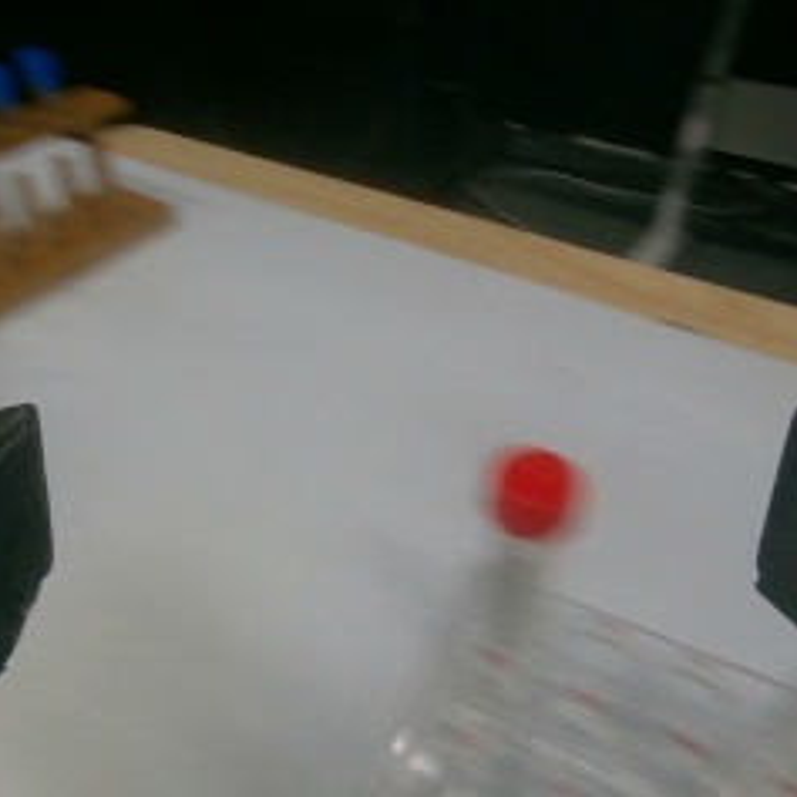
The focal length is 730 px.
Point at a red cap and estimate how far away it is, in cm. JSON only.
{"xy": [536, 492], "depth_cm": 16.1}
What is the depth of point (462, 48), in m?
1.59
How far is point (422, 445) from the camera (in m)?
0.35
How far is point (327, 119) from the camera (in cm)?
163.3
